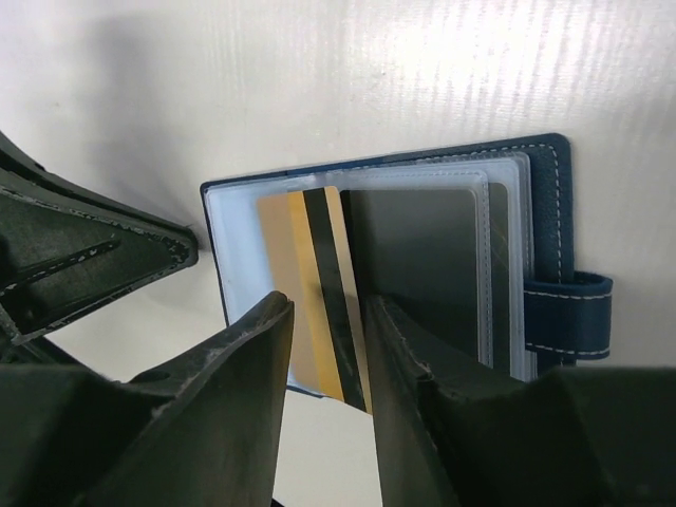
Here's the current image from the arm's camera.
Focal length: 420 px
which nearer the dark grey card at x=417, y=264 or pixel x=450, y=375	pixel x=450, y=375
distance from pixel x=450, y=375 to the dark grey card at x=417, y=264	6.8 centimetres
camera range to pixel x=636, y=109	10.8 centimetres
